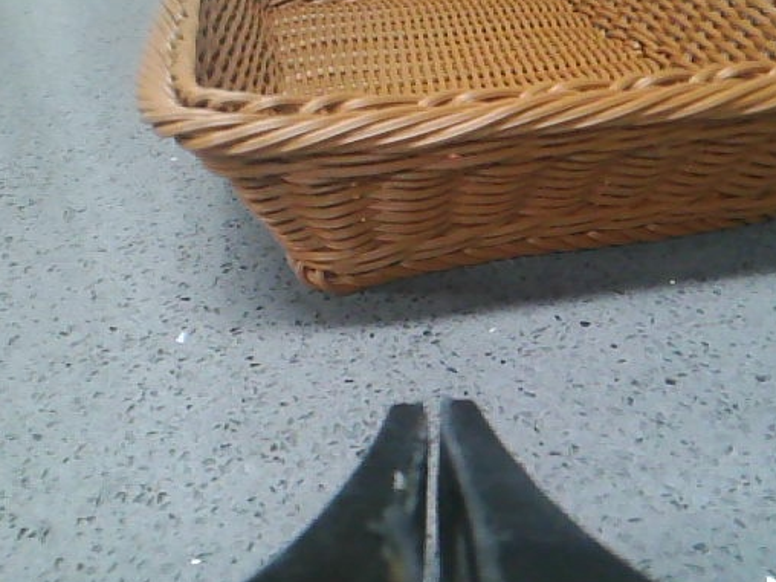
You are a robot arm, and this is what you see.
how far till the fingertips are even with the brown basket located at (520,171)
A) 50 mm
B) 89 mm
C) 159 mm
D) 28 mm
B
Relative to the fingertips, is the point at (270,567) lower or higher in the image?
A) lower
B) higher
A
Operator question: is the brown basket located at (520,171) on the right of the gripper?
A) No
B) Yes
B
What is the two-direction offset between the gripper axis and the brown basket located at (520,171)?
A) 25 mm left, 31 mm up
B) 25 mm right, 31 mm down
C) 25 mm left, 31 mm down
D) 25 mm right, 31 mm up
D
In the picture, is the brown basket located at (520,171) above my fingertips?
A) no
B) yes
B
